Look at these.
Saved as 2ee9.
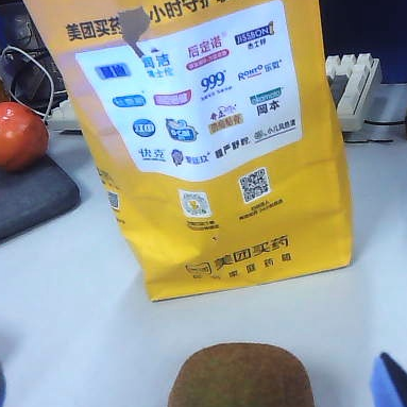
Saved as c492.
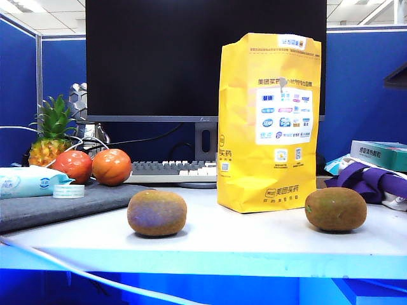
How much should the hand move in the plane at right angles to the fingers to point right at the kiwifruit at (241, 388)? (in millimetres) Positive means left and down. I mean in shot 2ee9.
[-11, +123]
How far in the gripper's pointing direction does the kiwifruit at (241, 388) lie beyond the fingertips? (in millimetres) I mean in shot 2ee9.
80
